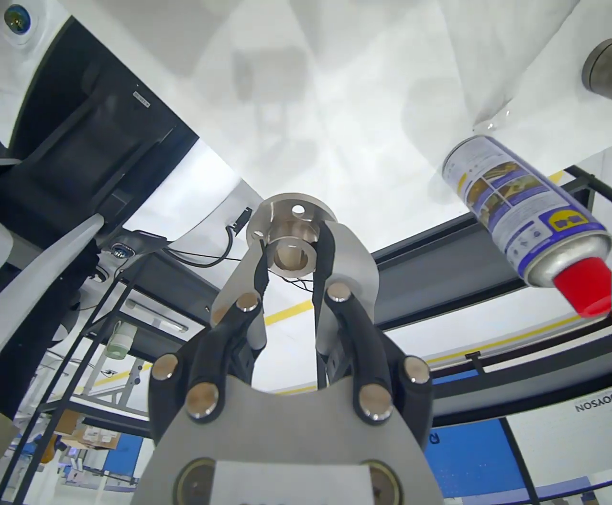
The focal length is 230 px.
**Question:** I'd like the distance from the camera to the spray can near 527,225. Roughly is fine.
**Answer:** 16 centimetres

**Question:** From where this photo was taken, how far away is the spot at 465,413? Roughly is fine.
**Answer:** 59 centimetres

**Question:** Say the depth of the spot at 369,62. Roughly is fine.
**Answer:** 20 centimetres

